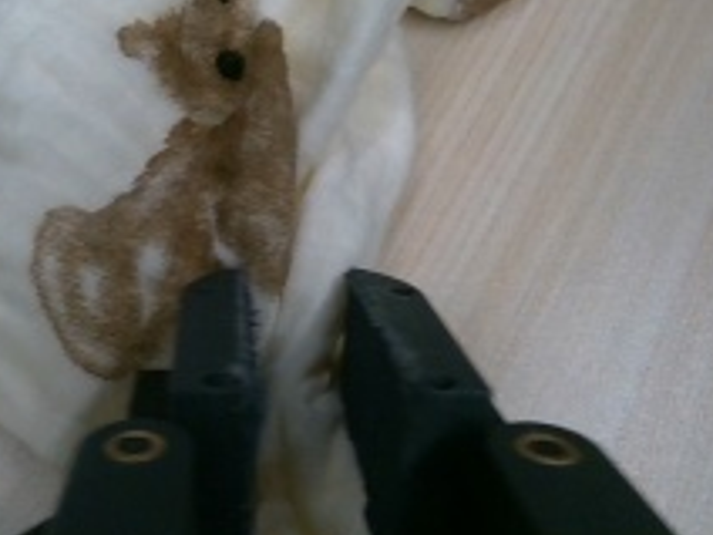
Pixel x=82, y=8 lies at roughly 11.8 cm from the camera.
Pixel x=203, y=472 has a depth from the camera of 7.1 cm.
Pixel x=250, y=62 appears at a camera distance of 9.8 cm.
